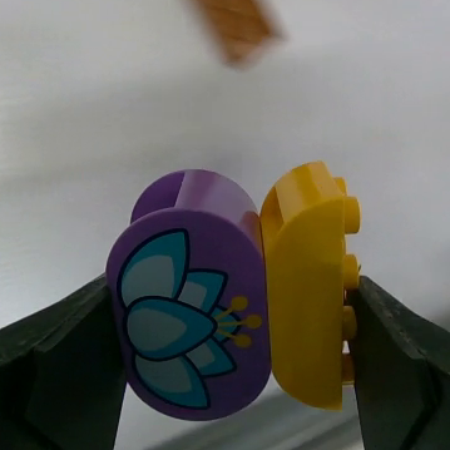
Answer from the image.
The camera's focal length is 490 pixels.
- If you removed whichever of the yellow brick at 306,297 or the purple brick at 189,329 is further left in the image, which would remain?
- The yellow brick.
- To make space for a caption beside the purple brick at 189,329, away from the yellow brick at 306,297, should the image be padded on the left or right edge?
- Left.
